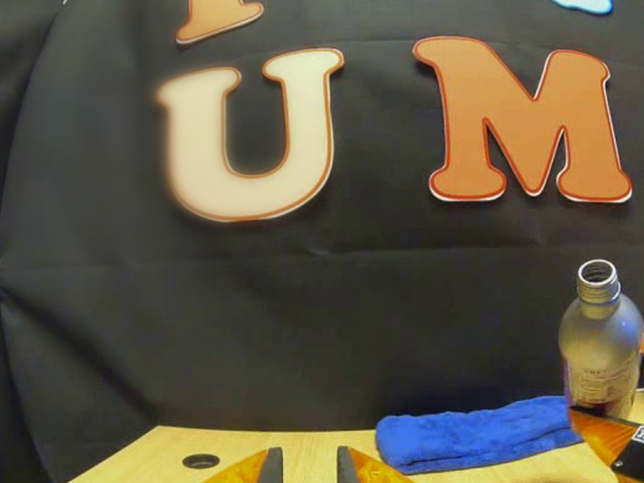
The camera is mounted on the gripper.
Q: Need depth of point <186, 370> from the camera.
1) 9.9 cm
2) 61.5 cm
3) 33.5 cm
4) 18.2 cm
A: 2
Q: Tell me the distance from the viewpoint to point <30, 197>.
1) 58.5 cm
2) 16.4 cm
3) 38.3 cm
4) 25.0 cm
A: 1
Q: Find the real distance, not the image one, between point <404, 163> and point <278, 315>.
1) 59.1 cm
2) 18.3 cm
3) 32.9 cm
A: 3
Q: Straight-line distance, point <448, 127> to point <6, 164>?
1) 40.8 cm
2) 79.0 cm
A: 2
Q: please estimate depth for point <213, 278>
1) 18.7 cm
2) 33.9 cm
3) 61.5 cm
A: 3
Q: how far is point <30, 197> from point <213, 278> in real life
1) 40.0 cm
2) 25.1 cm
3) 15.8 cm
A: 1
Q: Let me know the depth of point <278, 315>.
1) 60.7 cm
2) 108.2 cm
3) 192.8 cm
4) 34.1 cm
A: 1
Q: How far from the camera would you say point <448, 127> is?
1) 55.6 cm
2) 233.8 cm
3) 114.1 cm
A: 1
